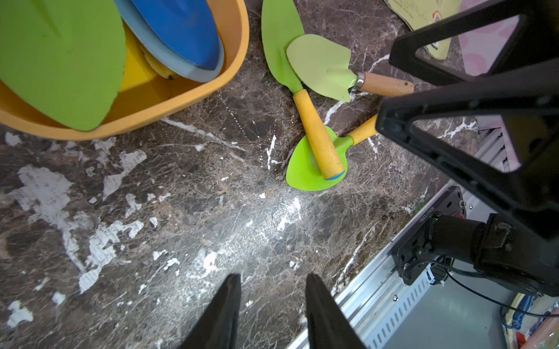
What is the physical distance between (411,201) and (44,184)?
1.485ft

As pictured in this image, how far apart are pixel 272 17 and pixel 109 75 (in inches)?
6.28

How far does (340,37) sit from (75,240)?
0.349 m

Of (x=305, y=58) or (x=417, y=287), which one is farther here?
(x=417, y=287)

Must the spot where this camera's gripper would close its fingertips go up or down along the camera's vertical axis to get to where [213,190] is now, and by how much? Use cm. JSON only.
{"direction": "up", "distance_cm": 3.4}

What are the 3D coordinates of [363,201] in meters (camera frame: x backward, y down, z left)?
(-0.288, 0.039, -0.131)

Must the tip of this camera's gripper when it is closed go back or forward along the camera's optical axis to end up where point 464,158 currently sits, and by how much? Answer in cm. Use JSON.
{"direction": "back", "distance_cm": 1.7}

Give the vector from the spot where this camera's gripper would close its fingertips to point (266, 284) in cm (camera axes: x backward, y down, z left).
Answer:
(-13.5, 7.2, 0.9)

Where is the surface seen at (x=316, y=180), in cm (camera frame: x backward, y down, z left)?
(-23.6, 0.8, -5.1)

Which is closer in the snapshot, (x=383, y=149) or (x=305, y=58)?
(x=305, y=58)

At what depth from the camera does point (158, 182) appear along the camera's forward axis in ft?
0.596

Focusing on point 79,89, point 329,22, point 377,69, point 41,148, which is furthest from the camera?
point 377,69

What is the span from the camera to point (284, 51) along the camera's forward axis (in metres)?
0.219

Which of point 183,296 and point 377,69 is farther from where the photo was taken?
point 377,69

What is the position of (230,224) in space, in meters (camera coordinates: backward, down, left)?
(-0.211, 0.051, 0.046)

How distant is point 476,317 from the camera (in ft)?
1.399

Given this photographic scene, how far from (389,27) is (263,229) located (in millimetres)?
335

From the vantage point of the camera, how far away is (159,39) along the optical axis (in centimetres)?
14.3

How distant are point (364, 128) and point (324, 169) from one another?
0.091m

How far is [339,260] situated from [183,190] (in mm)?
220

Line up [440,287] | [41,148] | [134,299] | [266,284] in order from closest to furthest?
[41,148] → [134,299] → [266,284] → [440,287]

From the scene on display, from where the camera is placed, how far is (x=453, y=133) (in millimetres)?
370

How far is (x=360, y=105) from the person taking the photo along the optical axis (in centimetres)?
27.9

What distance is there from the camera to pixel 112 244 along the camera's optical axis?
17.0 cm

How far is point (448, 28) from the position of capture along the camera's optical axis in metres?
0.117

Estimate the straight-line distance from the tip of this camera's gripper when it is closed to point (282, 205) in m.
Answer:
0.141

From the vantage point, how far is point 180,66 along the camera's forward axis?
150 mm
